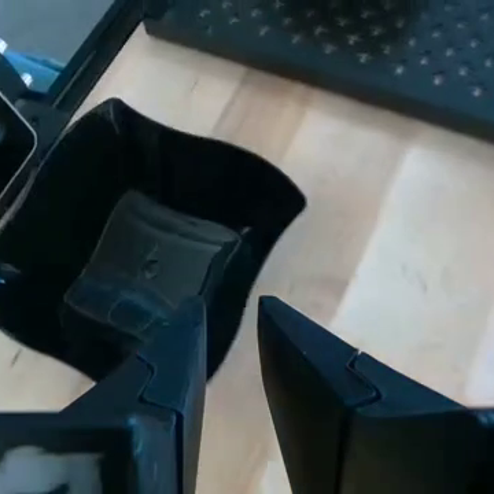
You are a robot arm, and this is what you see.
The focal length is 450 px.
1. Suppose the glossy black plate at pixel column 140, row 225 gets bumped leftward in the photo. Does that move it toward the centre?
no
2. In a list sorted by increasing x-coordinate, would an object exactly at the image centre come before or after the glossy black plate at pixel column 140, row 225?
after
